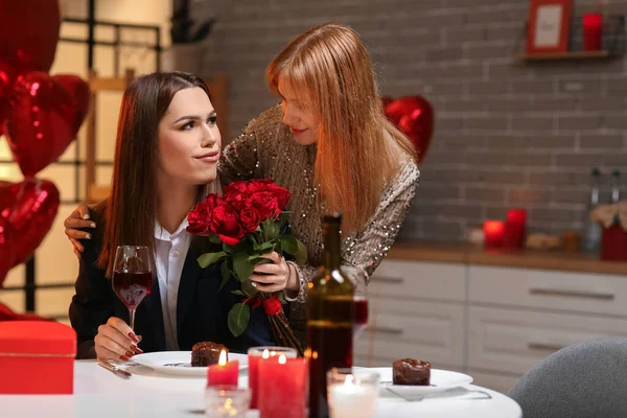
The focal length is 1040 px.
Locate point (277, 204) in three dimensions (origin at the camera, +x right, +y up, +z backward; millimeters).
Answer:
(-66, 9, -1917)

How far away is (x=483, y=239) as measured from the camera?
436 cm

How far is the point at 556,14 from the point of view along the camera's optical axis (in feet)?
13.9

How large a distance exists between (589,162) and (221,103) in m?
1.91

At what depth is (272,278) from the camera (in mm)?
1949

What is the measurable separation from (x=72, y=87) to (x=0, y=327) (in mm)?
1945

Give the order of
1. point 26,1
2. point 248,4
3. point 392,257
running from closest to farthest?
point 26,1, point 392,257, point 248,4

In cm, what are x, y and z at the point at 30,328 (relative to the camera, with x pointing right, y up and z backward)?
(-46, -19, -169)

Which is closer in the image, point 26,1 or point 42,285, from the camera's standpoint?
point 26,1

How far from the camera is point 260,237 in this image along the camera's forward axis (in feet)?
6.32

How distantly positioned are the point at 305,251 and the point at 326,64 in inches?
19.0

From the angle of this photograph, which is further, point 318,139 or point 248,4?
point 248,4

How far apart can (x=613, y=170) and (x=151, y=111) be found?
250 centimetres

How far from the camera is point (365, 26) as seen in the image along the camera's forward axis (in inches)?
189

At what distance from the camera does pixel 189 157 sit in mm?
2143

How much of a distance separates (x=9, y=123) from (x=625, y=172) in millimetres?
2341

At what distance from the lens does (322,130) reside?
7.75 feet

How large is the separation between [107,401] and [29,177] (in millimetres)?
2005

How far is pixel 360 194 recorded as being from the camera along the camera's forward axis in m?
2.40

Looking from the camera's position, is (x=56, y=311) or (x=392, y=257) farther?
(x=56, y=311)

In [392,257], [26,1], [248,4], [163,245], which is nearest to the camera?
[163,245]

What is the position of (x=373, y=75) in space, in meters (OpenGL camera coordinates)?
(0.14, 0.31, -2.45)

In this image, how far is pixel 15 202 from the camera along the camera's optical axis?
348cm
